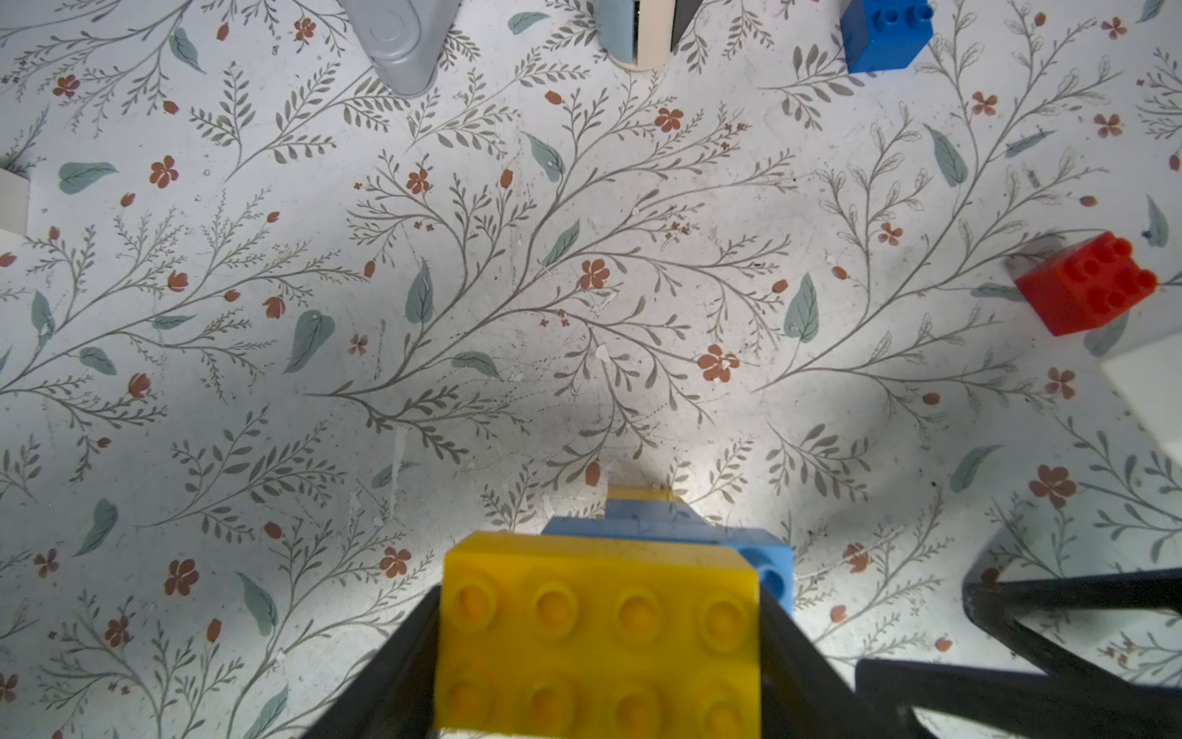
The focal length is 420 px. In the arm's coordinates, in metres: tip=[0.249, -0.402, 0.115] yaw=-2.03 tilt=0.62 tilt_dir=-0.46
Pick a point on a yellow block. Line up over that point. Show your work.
Yellow block: pixel (598, 628)
Spot straight below the gripper: (590, 603)
Error right in the picture ~ 0.001 m
Error up in the picture ~ 0.002 m
Picture right, in the arm's axes = (cos(yaw), sin(yaw)) = (cos(-2.03), sin(-2.03)) = (-0.443, -0.896)
Picture up, in the arm's axes = (-sin(yaw), cos(yaw)) = (0.896, -0.443)
Move = error right * picture right + error up * picture up = 0.001 * (-0.443, -0.896) + 0.002 * (0.896, -0.443) = (0.001, -0.002) m
New position = tip + move = (0.249, -0.402) + (0.001, -0.002) = (0.250, -0.404) m
Distance to move = sqrt(0.001**2 + (-0.002)**2) = 0.002 m
Already lined up (within 0.02 m)? 0.002 < 0.02, so yes
